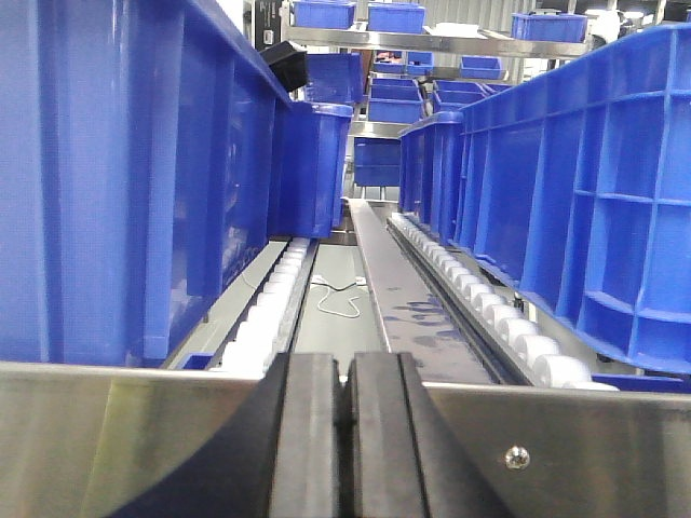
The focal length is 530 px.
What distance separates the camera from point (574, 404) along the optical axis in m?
0.199

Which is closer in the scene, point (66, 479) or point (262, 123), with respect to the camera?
point (66, 479)

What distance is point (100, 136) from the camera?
0.203m

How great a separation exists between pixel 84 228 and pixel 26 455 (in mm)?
85

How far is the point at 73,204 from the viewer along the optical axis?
20.6 centimetres

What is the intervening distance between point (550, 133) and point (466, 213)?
20.3 centimetres

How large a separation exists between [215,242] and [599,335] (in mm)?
224

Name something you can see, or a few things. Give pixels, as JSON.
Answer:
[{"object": "floor", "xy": [325, 329]}, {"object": "cable", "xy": [339, 289]}]

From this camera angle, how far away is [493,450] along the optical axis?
20.1cm

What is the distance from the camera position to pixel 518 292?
40.8 cm

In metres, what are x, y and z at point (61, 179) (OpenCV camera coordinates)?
(-0.103, -0.021, 0.204)

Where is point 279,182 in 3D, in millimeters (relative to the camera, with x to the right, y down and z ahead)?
(-68, -66, 668)

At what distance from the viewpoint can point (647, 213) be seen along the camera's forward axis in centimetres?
25.2

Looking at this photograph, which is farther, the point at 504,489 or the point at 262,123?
the point at 262,123

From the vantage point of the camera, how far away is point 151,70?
0.218 metres

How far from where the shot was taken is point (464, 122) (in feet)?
1.979

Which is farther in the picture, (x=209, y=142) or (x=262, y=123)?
(x=262, y=123)

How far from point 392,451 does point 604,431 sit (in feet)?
0.510
